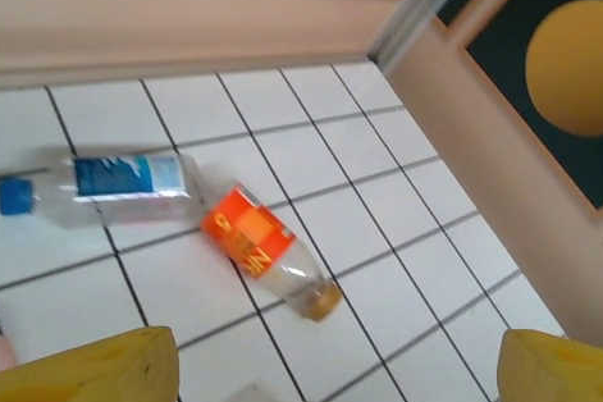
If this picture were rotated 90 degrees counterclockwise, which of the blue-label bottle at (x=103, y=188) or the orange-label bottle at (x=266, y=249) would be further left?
The blue-label bottle.
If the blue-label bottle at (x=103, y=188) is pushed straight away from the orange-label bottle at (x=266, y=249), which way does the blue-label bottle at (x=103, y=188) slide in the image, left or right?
Left.
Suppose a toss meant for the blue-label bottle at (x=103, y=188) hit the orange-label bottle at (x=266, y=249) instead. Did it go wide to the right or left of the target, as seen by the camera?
Right.
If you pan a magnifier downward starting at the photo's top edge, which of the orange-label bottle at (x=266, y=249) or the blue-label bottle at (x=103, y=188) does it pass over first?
The blue-label bottle.
